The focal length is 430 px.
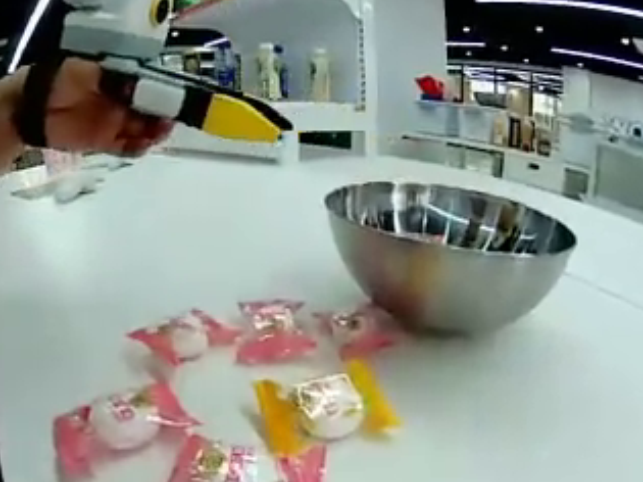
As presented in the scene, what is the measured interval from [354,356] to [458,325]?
75mm

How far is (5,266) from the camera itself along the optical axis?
0.43 m

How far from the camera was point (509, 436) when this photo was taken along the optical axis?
215 mm

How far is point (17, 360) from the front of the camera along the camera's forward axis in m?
0.25

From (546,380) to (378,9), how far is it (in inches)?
122.20

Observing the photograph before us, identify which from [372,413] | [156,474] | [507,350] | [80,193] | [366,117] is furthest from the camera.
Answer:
[366,117]

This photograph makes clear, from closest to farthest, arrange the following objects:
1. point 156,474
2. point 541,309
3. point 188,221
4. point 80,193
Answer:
point 156,474 < point 541,309 < point 188,221 < point 80,193

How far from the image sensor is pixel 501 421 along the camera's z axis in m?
0.23

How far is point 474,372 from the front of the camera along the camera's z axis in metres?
0.28

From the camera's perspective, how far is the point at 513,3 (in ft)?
14.57

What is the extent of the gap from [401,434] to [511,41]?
7.00 m

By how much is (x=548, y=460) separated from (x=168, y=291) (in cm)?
33.2

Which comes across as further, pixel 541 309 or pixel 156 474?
pixel 541 309

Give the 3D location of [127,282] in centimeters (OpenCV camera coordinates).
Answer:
(-18.7, 3.8, 38.8)

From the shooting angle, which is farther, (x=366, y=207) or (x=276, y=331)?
(x=366, y=207)

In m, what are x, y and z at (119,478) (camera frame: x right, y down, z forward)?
(-0.093, 0.113, 0.166)

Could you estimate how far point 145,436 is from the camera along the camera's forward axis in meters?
0.19

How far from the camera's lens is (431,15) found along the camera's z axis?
3.23 m

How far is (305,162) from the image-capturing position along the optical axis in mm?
1181

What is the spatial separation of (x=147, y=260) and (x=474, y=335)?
34.0 centimetres

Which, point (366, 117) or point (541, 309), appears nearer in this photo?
point (541, 309)

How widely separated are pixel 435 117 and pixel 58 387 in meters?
2.91

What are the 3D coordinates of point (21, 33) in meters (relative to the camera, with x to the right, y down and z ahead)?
(-3.946, -3.225, 4.562)
